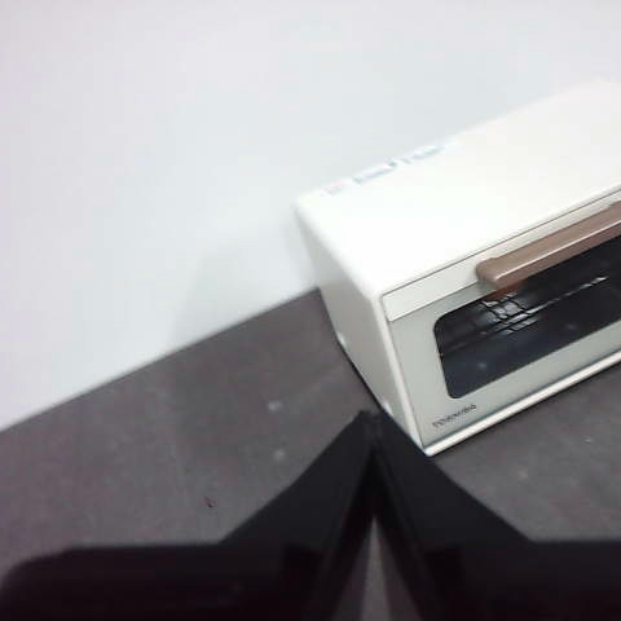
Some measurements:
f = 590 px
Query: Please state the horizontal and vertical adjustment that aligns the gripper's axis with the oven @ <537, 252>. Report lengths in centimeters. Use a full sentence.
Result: The gripper should go 11.6 cm to the right and 3.5 cm down.
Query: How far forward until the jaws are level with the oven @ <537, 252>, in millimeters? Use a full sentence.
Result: Along the gripper's pointing direction, the oven @ <537, 252> lies ahead of the fingertips by 297 mm.
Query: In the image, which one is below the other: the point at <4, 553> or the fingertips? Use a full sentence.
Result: In the image, the point at <4, 553> is below the fingertips.
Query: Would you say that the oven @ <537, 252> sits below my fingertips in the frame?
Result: No.
